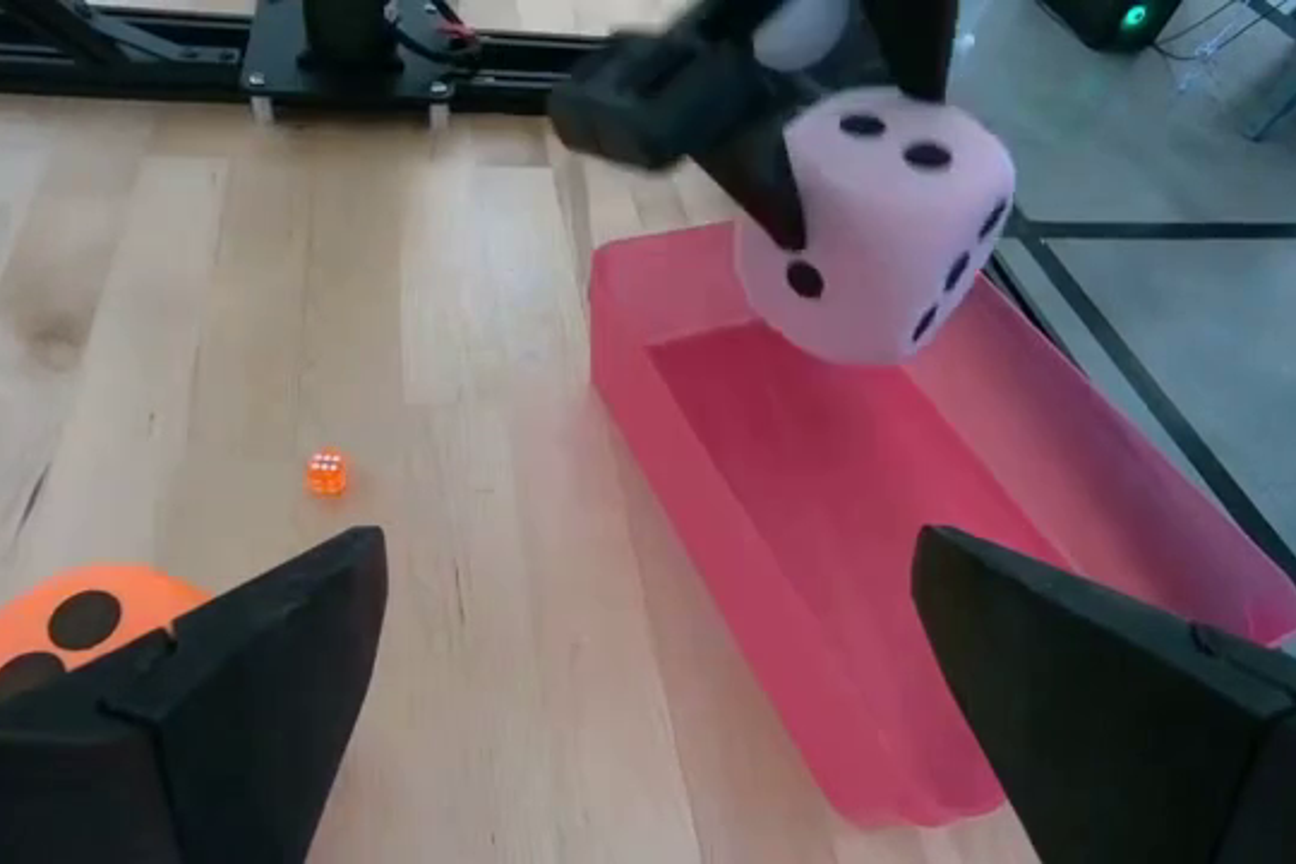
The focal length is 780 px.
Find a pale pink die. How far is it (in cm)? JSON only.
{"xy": [903, 166], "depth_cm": 26.1}
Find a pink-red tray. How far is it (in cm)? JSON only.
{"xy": [807, 457], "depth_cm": 37.3}
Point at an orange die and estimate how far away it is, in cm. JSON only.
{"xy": [327, 466], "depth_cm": 32.1}
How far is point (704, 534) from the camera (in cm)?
30.4
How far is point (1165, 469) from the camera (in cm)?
31.1
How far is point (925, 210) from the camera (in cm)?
25.5
